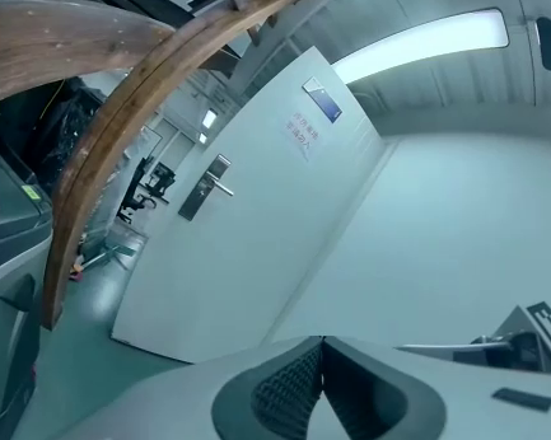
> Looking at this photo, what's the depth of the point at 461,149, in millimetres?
812 mm or so.
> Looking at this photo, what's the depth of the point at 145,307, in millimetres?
884 mm or so.
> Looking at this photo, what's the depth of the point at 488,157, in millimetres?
657 mm or so.
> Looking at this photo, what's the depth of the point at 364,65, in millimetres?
1047 mm or so.
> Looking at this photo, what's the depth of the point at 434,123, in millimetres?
1062 mm or so.
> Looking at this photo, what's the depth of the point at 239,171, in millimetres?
963 mm or so.
